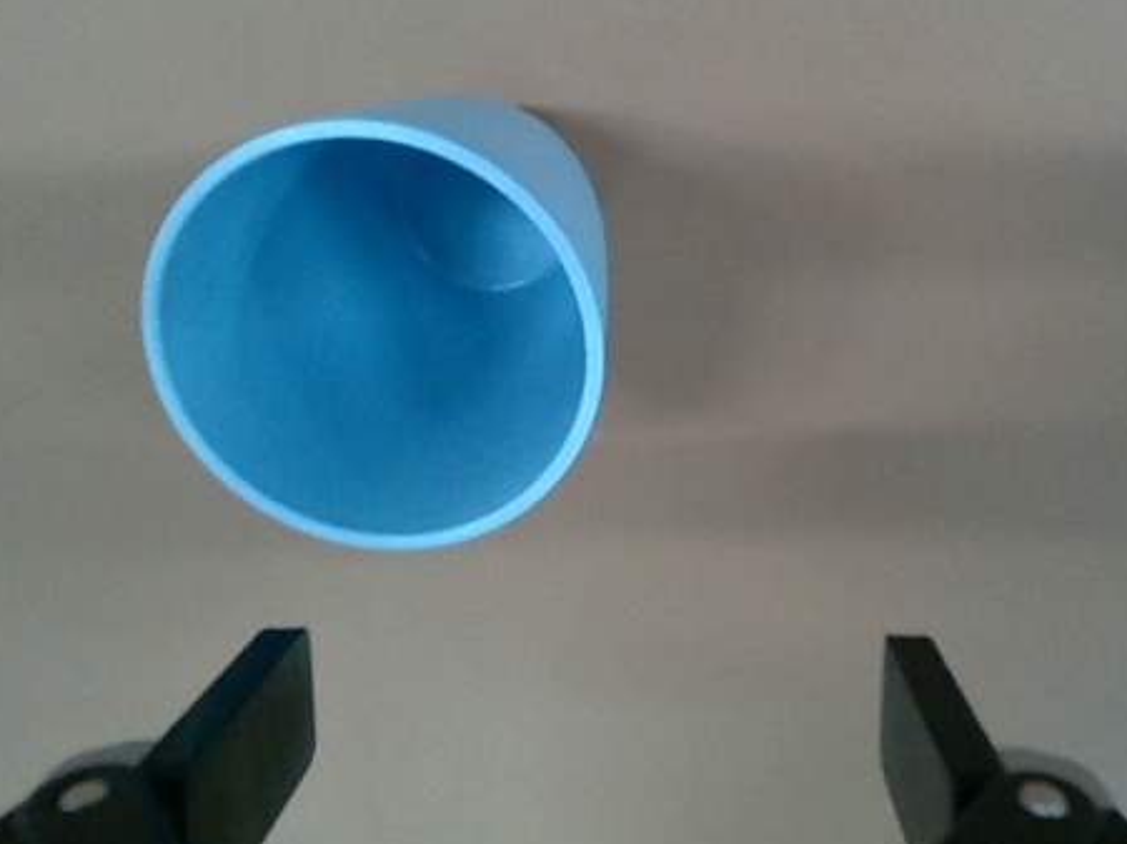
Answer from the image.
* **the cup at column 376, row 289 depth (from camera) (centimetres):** 24
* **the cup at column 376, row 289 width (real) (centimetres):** 8
